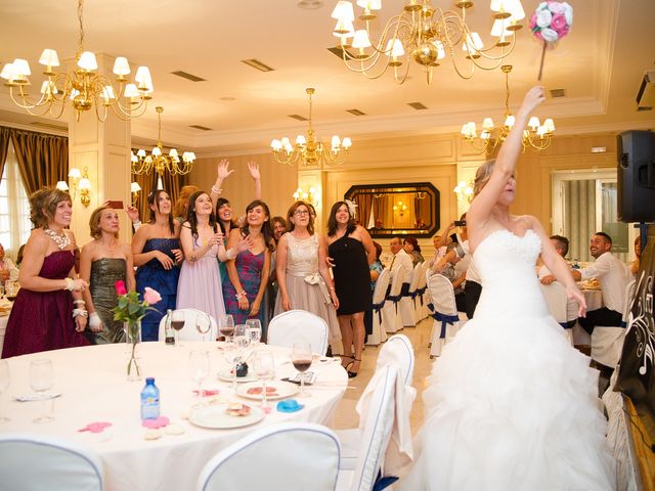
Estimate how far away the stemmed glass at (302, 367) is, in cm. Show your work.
Edges: (302, 345), (302, 395)
Physical span ~ 19.7 cm
Span in the image = 395 - 345 = 50 px
Focal length ~ 600 px
Depth = focal length * physical span / span in the image = 600 * 19.7 / 50 = 236.4 cm
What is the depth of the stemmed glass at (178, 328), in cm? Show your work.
Edges: (178, 309), (178, 344)
Physical span ~ 17.4 cm
Span in the image = 344 - 309 = 35 px
Depth = focal length * physical span / span in the image = 600 * 17.4 / 35 = 298.3 cm
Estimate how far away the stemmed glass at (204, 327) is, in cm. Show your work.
Edges: (203, 312), (203, 340)
Physical span ~ 16.7 cm
Span in the image = 340 - 312 = 28 px
Depth = focal length * physical span / span in the image = 600 * 16.7 / 28 = 357.9 cm
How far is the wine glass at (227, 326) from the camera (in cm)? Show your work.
Edges: (226, 313), (224, 339)
Physical span ~ 13.2 cm
Span in the image = sqrt((226 - 224)**2 + (339 - 313)**2) = 26 px
Depth = focal length * physical span / span in the image = 600 * 13.2 / 26 = 304.6 cm
